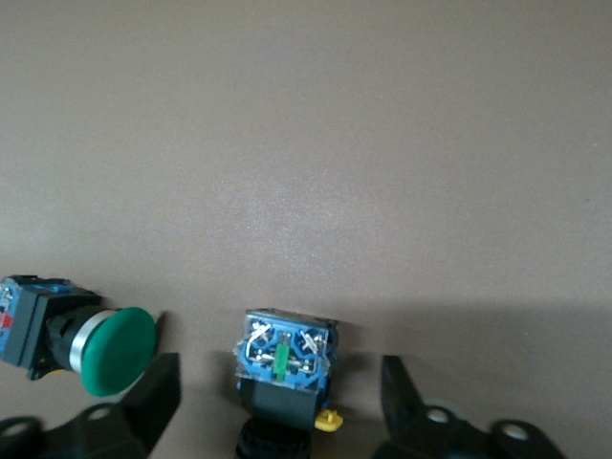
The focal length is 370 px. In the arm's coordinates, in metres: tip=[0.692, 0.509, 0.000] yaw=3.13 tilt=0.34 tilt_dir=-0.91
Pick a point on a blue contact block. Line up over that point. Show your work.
Blue contact block: pixel (284, 359)
Where the gripper would land: (284, 365)
Offset right in the image: about 0.008 m
Offset up in the image: about 0.008 m
Image right, in the arm's axes = (cos(yaw), sin(yaw)) = (cos(3.13), sin(3.13)) = (-1.000, 0.012)
Image up, in the arm's axes = (-sin(yaw), cos(yaw)) = (-0.012, -1.000)
Move = offset right * image right + offset up * image up = 0.008 * (-1.000, 0.012) + 0.008 * (-0.012, -1.000) = (-0.008, -0.008) m
New position = tip + move = (0.692, 0.509) + (-0.008, -0.008) = (0.684, 0.501) m
Length of the move = sqrt((-0.008)^2 + (-0.008)^2) = 0.011 m
Lined up already (within 0.02 m)? 0.011 < 0.02, so yes
